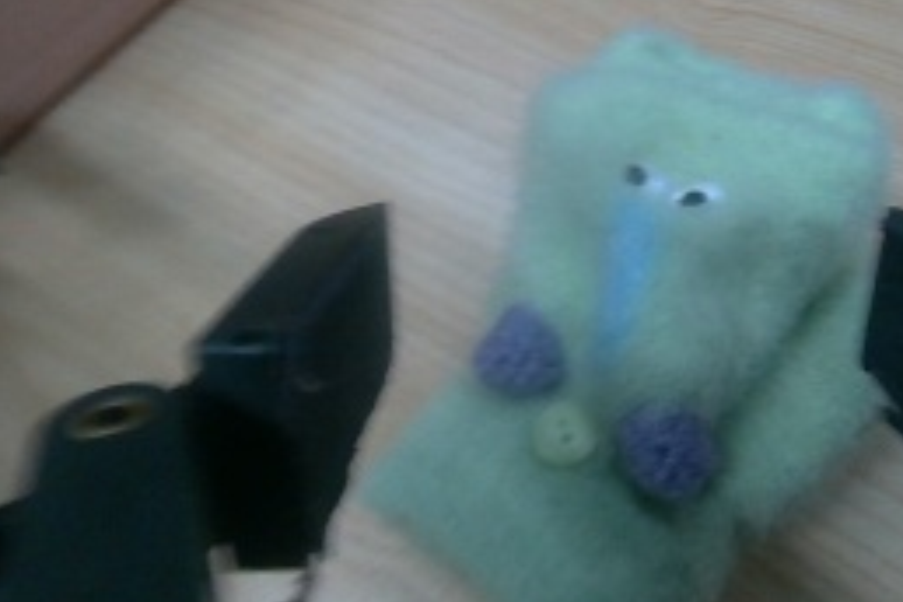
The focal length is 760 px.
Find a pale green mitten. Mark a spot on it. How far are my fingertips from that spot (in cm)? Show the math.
Where the fingertips would meet: at (615, 271), depth ~ 11.2 cm
Pale green mitten: at (663, 397), depth ~ 13.4 cm
Ahead = object depth - fingertip depth = 13.4 - 11.2 = 2.2 cm
Right of the fingertips ~ 1.0 cm
Down from the fingertips ~ 2.3 cm
Total distance = sqrt(ahead**2 + right**2 + down**2) = sqrt(2.2**2 + 1.0**2 + 2.3**2) = 3.3 cm
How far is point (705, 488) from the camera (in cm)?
13.4
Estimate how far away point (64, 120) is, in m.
0.23
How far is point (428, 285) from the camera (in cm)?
18.5
